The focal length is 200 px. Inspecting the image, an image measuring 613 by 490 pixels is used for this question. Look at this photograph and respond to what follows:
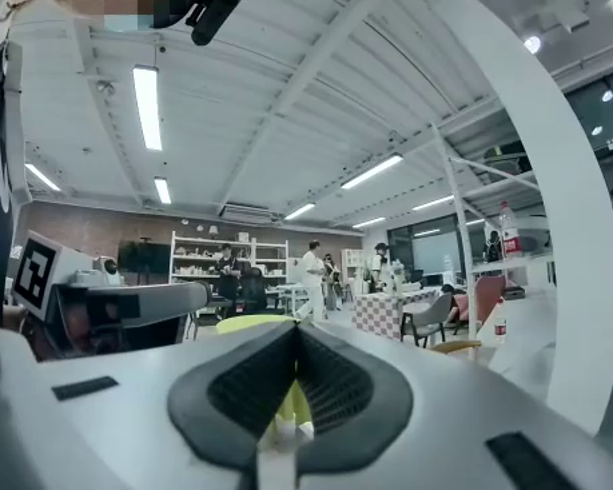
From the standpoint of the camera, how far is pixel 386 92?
1.77 metres

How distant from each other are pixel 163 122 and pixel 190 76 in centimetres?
86.1

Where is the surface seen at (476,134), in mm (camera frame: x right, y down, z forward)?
(1138, -705, 994)

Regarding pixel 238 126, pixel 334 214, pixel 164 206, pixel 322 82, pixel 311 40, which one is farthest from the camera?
pixel 334 214

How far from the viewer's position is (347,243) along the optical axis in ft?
18.79

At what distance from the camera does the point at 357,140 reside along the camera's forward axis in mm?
2653

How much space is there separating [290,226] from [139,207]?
3945 millimetres

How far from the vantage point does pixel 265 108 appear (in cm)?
198.6

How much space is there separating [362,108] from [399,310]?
2.24m

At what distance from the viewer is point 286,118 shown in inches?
83.39

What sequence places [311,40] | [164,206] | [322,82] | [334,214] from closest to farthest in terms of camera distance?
[311,40] → [322,82] → [164,206] → [334,214]

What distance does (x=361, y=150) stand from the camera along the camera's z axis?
2.58m

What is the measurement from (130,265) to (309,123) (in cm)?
477.5

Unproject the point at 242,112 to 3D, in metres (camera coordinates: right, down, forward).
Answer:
(-0.753, -1.549, 2.014)

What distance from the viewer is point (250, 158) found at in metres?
2.66

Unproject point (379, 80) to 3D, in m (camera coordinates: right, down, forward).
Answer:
(0.775, -1.663, 1.620)

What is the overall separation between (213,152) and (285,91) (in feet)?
5.35

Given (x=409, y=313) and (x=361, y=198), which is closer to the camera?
(x=409, y=313)

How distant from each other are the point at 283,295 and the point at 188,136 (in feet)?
12.49

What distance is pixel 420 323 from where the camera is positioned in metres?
1.67

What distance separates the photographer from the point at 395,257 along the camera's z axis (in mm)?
5443

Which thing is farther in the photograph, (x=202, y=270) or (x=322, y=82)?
(x=202, y=270)
